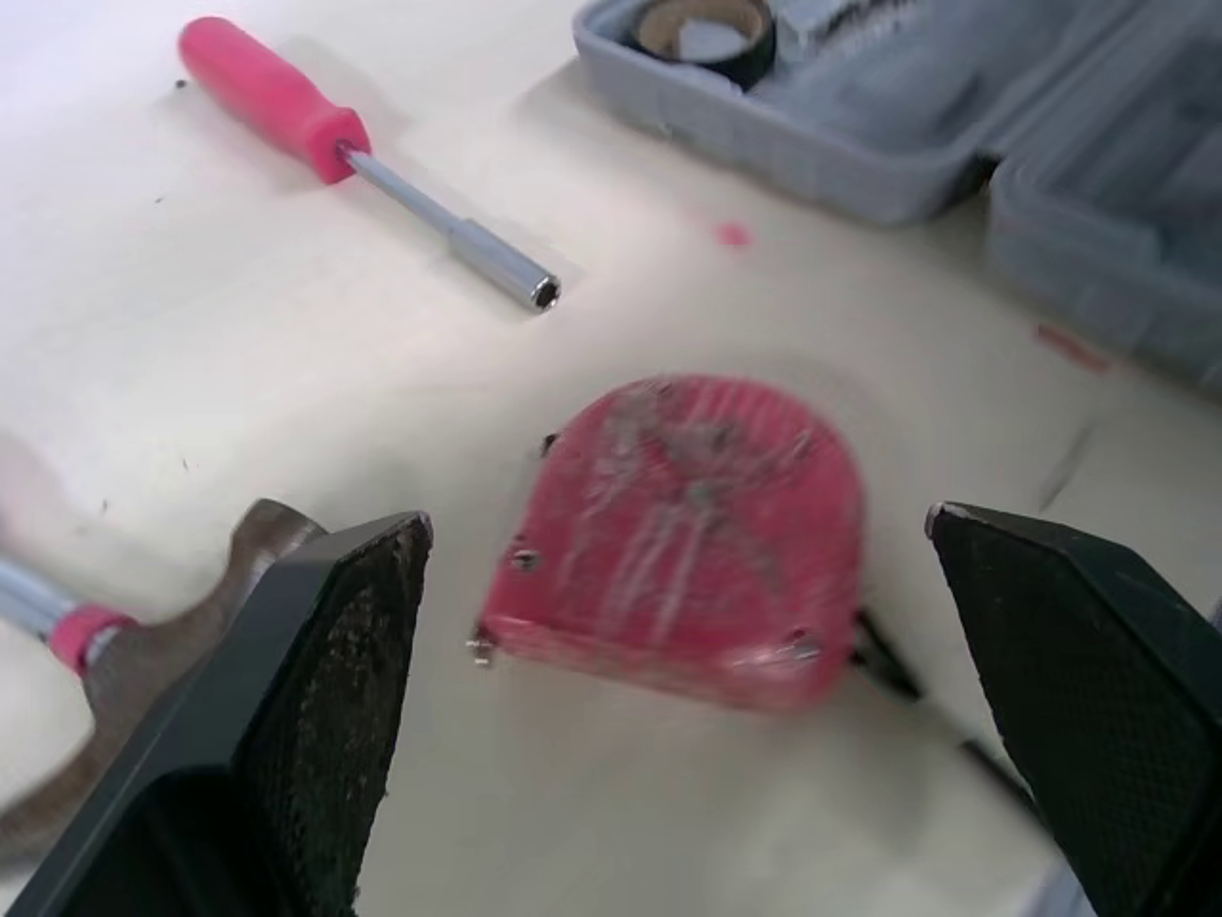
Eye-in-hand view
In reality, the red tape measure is 4.9 cm wide.
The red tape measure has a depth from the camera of 10.9 cm.
